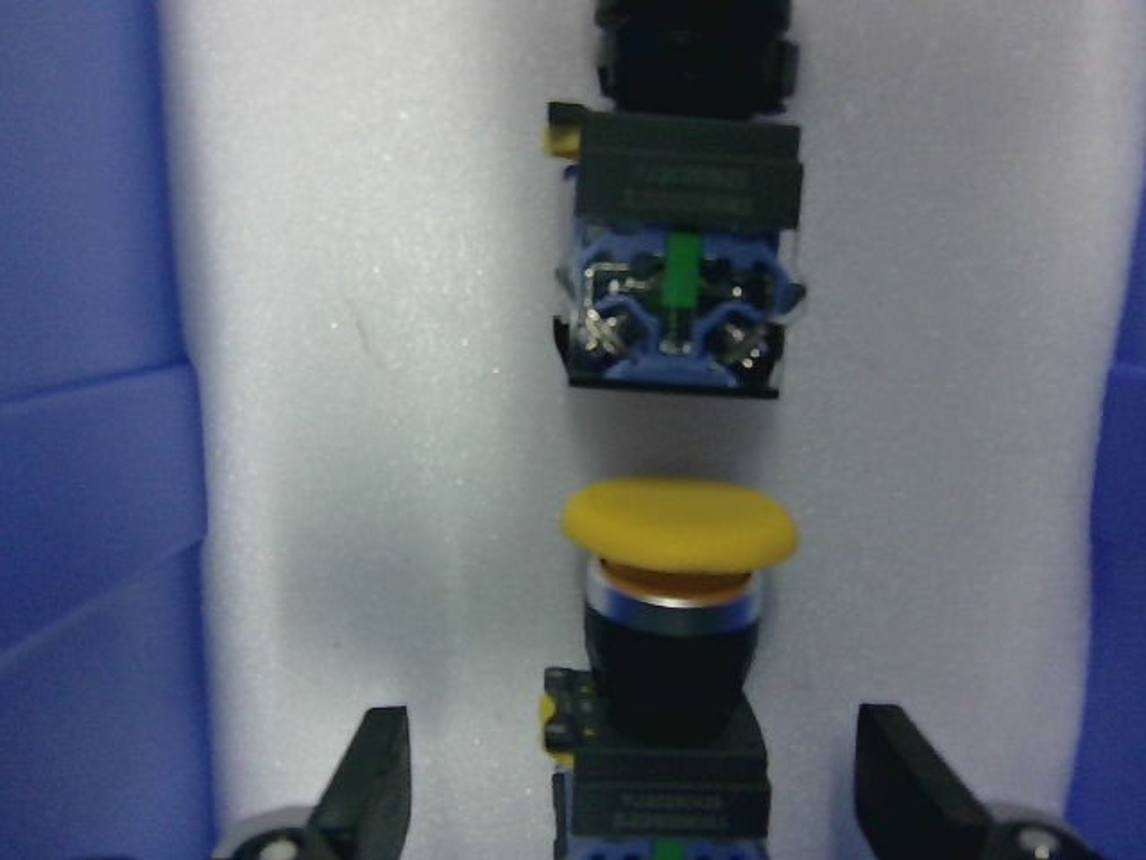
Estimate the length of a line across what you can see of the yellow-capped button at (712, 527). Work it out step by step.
True size ≈ 4.1 cm
Edges: (562, 520), (797, 531)
Size in the image = √((797 - 562)² + (531 - 520)²) = 235 px
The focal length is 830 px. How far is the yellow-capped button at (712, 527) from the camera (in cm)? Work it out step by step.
Depth = focal length × true size / size in the image = 830 × 4.1 / 235 = 14.5 cm
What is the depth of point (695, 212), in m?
0.119
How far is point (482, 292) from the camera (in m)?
0.150
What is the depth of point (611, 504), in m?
0.143
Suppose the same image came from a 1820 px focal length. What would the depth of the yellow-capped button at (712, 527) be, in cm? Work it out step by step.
Depth = focal length × true size / size in the image = 1820 × 4.1 / 235 = 31.8 cm
